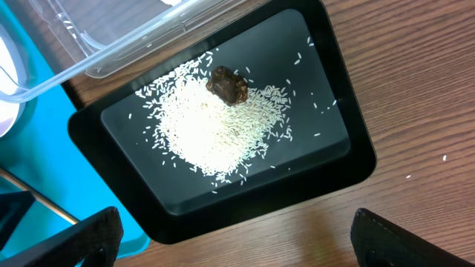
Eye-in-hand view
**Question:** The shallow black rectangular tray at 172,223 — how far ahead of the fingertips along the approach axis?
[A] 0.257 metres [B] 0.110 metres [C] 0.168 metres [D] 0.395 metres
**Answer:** [C]

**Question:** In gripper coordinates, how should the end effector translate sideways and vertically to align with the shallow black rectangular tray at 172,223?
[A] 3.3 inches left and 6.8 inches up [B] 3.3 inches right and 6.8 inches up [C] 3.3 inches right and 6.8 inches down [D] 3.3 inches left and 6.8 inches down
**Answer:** [D]

